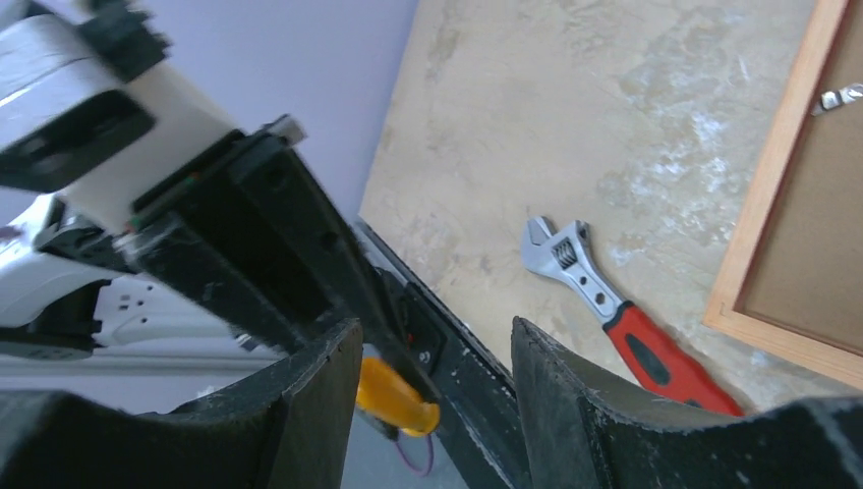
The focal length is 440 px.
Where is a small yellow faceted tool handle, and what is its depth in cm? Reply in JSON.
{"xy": [388, 397], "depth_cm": 16.9}
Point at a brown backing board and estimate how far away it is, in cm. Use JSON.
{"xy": [795, 310], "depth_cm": 22.1}
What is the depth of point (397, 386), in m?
0.173
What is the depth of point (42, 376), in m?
0.671
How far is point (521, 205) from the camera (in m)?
0.428
